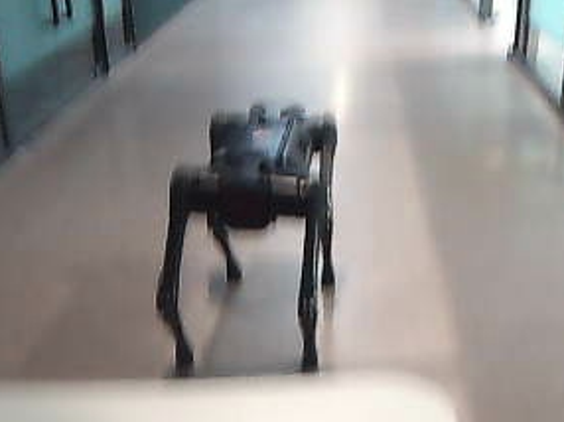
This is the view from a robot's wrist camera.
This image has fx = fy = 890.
<question>Which one is more in the foreground, the surface at (186,140) or the surface at (263,340)?</question>
<answer>the surface at (263,340)</answer>
<question>Give the depth of the surface at (346,6) relative to the camera. Roughly is fine. Say it as you would aloud.</question>
<answer>six hundred fifty-eight centimetres</answer>
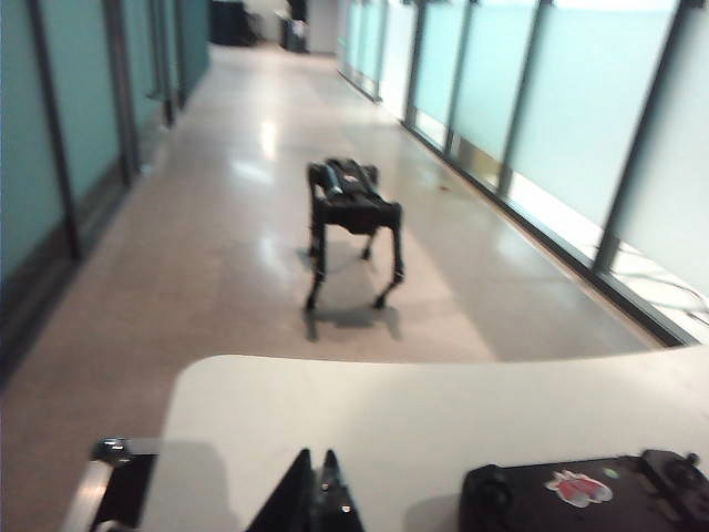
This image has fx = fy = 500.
<question>Which one is more in the foreground, the surface at (369,81) or the surface at (233,344)?</question>
<answer>the surface at (233,344)</answer>
<question>Give the depth of the surface at (465,105) relative to the camera. Roughly is fine. Say it as you would aloud.</question>
<answer>four hundred two centimetres</answer>
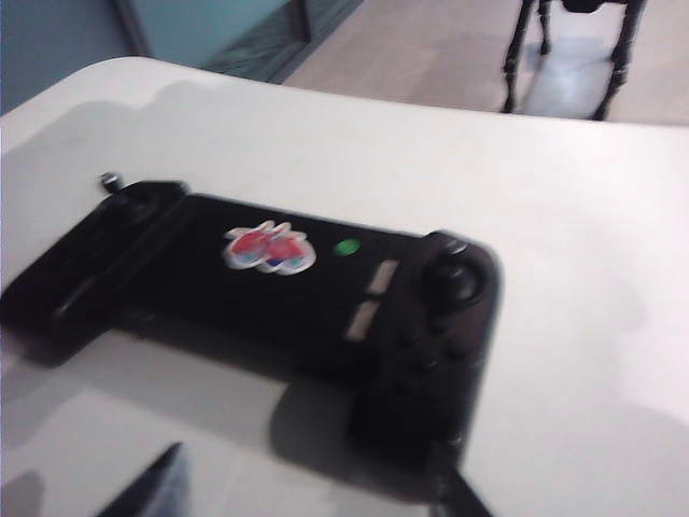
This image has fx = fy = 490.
<question>Which one is more in the foreground, the surface at (547,427) or the surface at (549,282)?</question>
<answer>the surface at (547,427)</answer>
<question>Give the depth of the surface at (445,247) relative to the camera. Roughly is fine. Say it as you would aloud.</question>
<answer>twenty-two centimetres</answer>
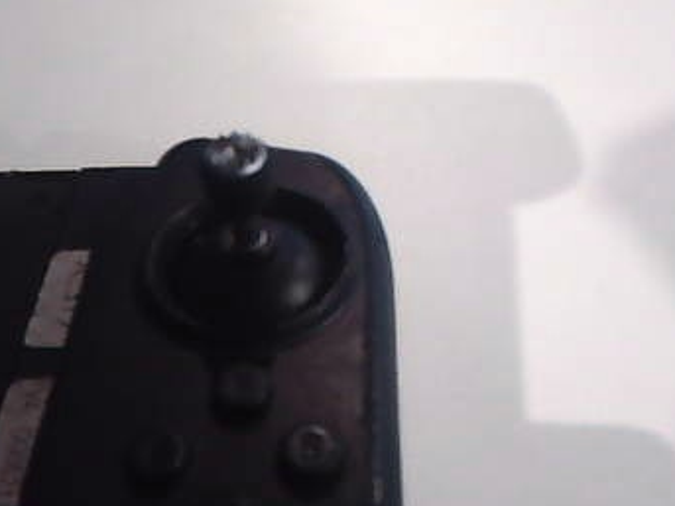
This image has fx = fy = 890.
<question>Which one is more in the foreground, the surface at (119,264) or the surface at (61,30)?</question>
<answer>the surface at (119,264)</answer>
<question>Give the depth of the surface at (550,217) relative to the camera. Roughly is fine. Say it as you would aloud.</question>
<answer>nineteen centimetres</answer>
